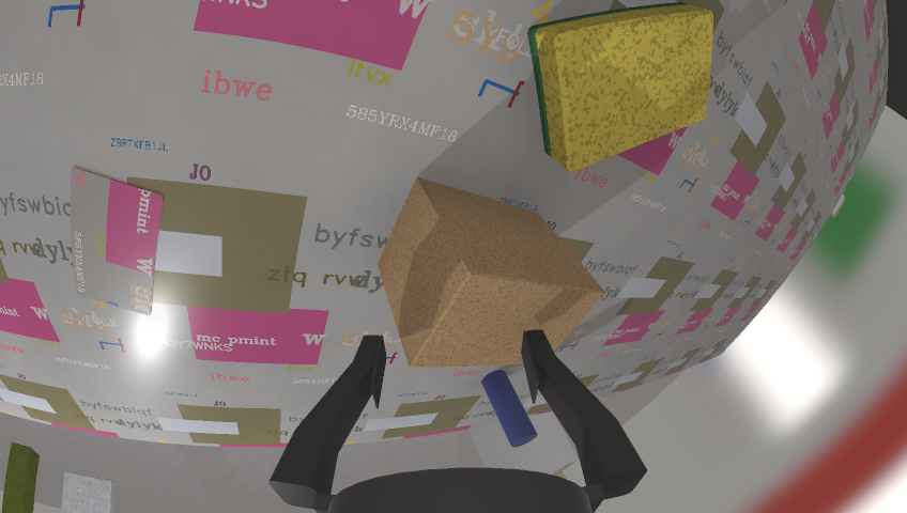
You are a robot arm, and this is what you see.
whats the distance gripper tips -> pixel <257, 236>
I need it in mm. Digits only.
109
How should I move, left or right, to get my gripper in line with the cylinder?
right
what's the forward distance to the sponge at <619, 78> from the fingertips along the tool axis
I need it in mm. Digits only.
43
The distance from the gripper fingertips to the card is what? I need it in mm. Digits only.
181
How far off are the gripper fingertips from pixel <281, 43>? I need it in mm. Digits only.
147
